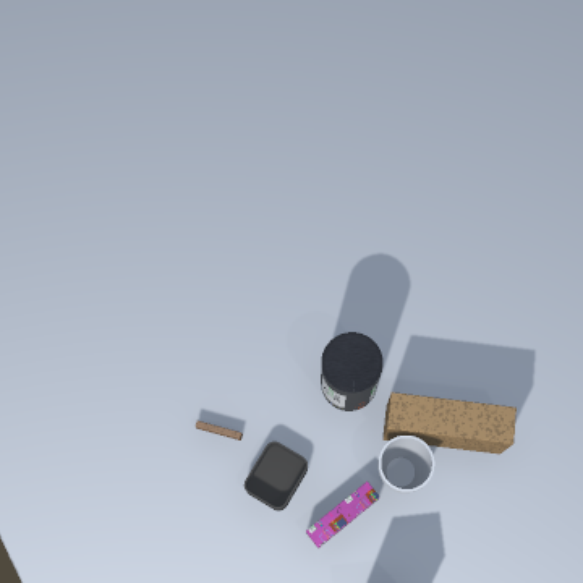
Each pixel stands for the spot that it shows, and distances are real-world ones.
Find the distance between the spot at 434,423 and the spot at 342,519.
Around 0.147 m
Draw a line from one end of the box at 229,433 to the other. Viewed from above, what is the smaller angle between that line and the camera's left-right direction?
Around 16°
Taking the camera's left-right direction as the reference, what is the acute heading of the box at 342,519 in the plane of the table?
Around 37°
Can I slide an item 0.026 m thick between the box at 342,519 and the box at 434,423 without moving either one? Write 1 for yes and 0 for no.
1
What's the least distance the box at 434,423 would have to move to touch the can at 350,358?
Around 0.018 m
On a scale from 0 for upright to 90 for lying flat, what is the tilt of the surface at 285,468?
Around 90°
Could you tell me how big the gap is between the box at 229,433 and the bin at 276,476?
Around 0.031 m
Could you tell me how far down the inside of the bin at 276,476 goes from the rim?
Around 0.025 m
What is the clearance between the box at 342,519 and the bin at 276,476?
Around 0.036 m
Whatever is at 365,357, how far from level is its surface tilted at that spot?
Around 0°
